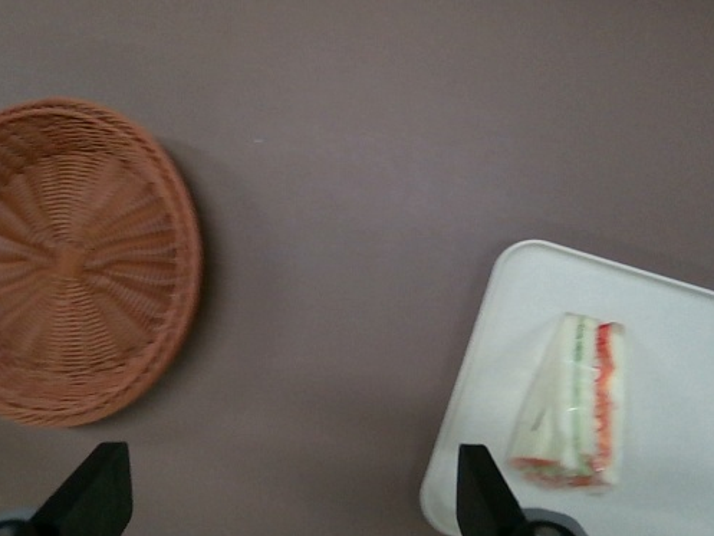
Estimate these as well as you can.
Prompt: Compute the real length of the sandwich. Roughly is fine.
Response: It comes to about 145 millimetres.

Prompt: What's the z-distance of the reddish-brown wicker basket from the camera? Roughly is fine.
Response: Roughly 538 millimetres.

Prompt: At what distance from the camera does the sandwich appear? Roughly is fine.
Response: 453 millimetres, roughly.

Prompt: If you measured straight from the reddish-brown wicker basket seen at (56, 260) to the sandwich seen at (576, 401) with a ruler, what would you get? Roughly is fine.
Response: roughly 490 millimetres

